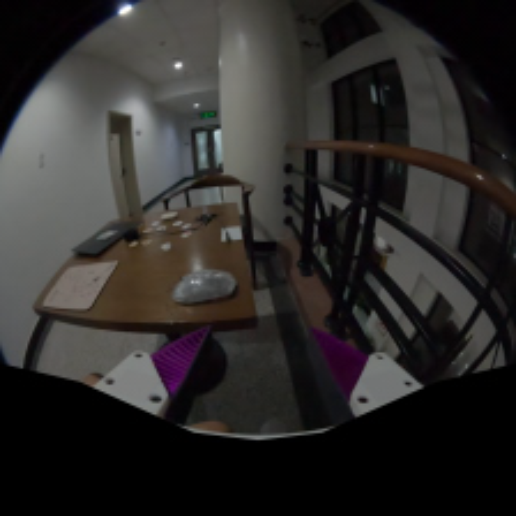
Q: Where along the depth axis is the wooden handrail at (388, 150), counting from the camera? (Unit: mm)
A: Around 381 mm.
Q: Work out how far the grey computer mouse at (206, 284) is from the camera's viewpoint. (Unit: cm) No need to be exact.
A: About 38 cm from the camera.
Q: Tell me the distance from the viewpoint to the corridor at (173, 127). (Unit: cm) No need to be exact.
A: The corridor at (173, 127) sits about 488 cm away.
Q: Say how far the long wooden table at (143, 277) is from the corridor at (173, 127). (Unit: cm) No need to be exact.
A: I get 648 cm.
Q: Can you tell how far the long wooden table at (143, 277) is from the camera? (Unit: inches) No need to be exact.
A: Approximately 17 in.
